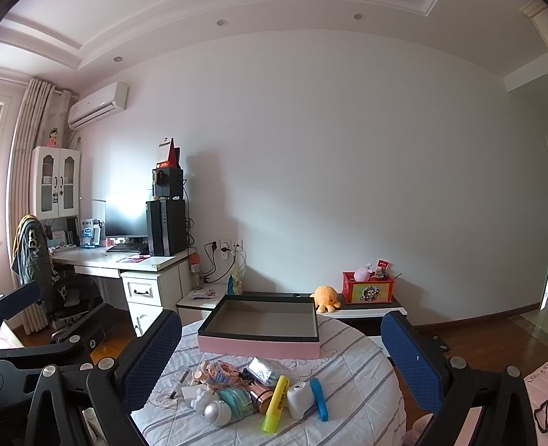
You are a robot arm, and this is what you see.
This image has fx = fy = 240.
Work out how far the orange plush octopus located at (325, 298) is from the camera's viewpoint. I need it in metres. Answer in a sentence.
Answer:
Seen from the camera, the orange plush octopus located at (325, 298) lies at a depth of 1.390 metres.
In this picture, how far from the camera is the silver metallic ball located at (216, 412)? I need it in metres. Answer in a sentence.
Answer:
From the viewpoint of this photo, the silver metallic ball located at (216, 412) is 0.274 metres away.
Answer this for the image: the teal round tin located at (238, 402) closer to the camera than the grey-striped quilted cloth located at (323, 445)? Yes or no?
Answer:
no
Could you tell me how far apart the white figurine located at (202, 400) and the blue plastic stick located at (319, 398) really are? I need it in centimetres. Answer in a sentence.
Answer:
The blue plastic stick located at (319, 398) lies at a distance from the white figurine located at (202, 400) of about 20.0 centimetres.
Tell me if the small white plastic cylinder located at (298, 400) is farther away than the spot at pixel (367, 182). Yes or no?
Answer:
no
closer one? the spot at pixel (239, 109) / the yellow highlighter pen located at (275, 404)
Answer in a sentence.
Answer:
The nearer to the camera, of the spot at pixel (239, 109) and the yellow highlighter pen located at (275, 404), is the yellow highlighter pen located at (275, 404).
